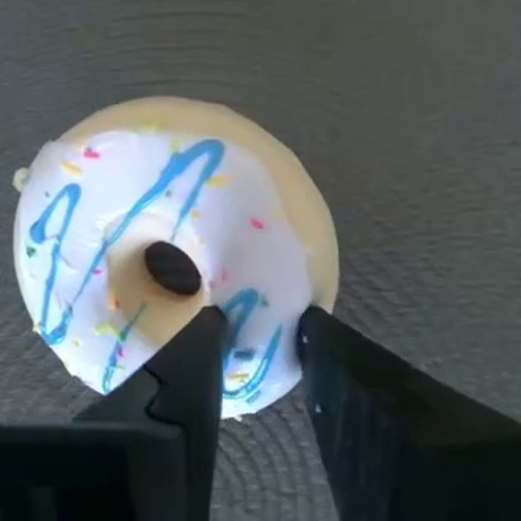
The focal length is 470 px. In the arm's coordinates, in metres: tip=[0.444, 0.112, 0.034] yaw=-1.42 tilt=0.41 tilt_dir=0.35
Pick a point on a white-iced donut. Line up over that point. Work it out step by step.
White-iced donut: pixel (167, 275)
Spot straight below the gripper: (258, 339)
Offset right in the image: about -0.024 m
Offset up in the image: about 0.015 m
Image right, in the arm's axes = (cos(yaw), sin(yaw)) = (cos(-1.42), sin(-1.42)) = (0.150, -0.989)
Image up, in the arm's axes = (-sin(yaw), cos(yaw)) = (0.989, 0.150)
Move = offset right * image right + offset up * image up = -0.024 * (0.150, -0.989) + 0.015 * (0.989, 0.150) = (0.011, 0.026) m
Goal = tip + move = (0.444, 0.112) + (0.011, 0.026) = (0.455, 0.138) m
Distance to move = sqrt(0.011^2 + 0.026^2) = 0.028 m
Lined up before the move (within 0.02 m)? 0.028 >= 0.02, so no
